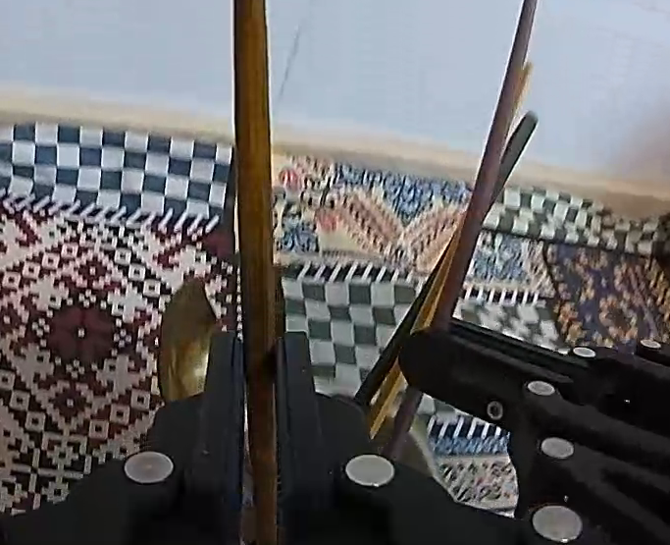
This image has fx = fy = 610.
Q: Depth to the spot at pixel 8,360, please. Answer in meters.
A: 0.276m
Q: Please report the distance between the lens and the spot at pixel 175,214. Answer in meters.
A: 0.368m
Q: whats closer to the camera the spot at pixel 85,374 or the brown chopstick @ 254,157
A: the brown chopstick @ 254,157
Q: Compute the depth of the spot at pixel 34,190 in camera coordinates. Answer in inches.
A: 13.6in
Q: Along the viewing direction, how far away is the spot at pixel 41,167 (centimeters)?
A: 34.2cm
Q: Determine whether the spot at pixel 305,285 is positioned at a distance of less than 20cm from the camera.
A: no
